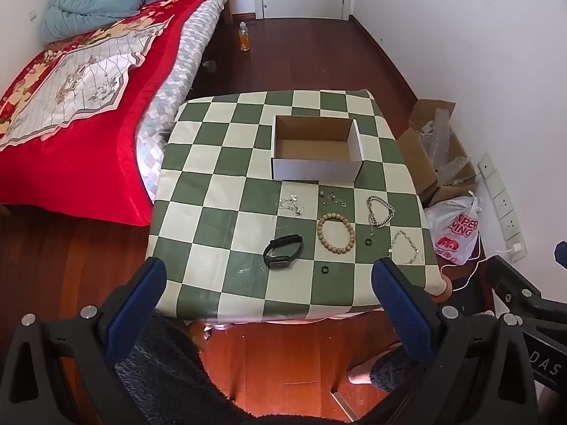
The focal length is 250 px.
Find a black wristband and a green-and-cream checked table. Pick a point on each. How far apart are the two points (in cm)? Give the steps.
Black wristband: pixel (283, 252), depth ≈ 43.8 cm
Green-and-cream checked table: pixel (225, 170), depth ≈ 54.1 cm
Offset across the image ≈ 19.4 cm
Depth offset = 54.1 − 43.8 = 10.3 cm
Distance = √(offset across the image² + depth offset²) = √(19.4² + 10.3²) = 22.0 cm
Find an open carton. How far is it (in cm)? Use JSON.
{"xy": [437, 150], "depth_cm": 93.7}
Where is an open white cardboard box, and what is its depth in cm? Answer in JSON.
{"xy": [317, 148], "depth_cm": 56.4}
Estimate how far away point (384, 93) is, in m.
1.391
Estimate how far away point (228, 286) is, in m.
0.406
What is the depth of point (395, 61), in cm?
142.9
